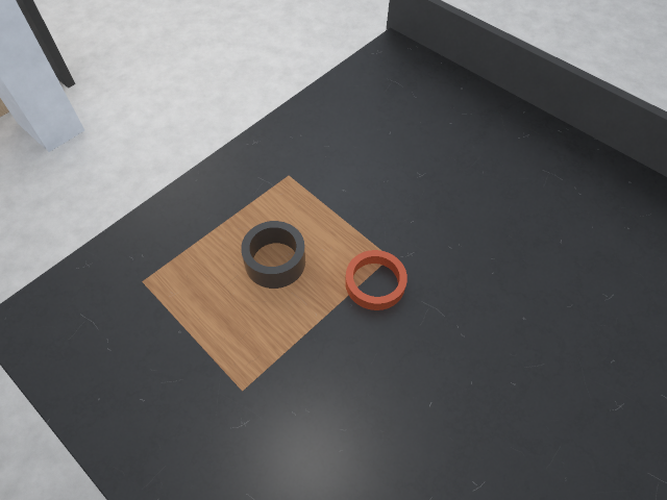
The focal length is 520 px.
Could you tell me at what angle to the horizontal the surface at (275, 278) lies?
around 89 deg
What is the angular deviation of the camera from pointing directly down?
around 32 deg
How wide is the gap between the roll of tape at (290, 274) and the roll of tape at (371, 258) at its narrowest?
around 7.2 centimeters
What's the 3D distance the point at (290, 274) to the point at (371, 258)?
around 14.0 centimeters
